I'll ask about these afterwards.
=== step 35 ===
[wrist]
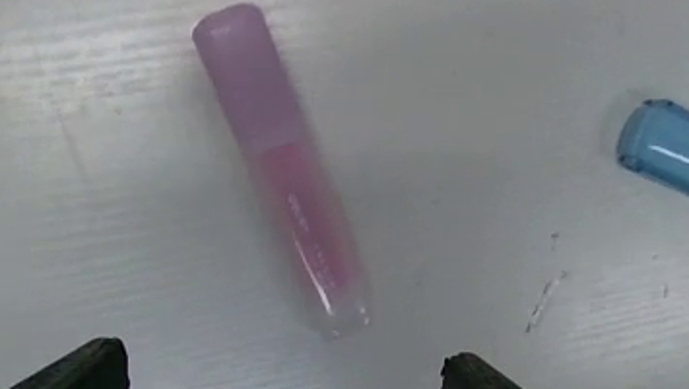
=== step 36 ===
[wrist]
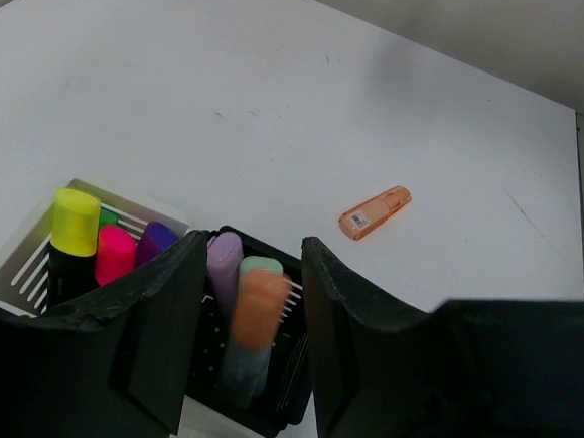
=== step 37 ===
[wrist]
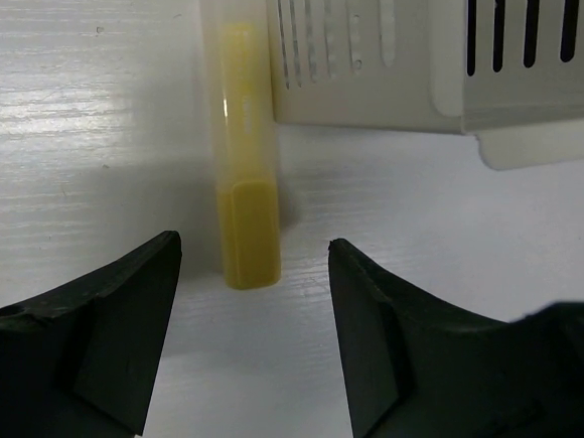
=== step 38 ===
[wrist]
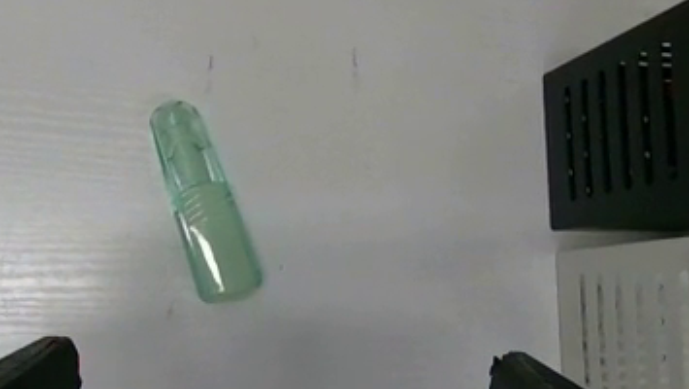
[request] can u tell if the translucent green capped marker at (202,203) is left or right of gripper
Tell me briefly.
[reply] Left, that's it.
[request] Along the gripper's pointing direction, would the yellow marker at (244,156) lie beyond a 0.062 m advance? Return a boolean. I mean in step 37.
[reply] False
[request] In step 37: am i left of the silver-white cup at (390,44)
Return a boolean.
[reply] True
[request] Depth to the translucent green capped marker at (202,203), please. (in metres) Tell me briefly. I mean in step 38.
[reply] Maybe 0.311 m.
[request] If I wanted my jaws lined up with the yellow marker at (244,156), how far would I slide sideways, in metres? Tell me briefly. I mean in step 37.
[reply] It comes to 0.003 m left.
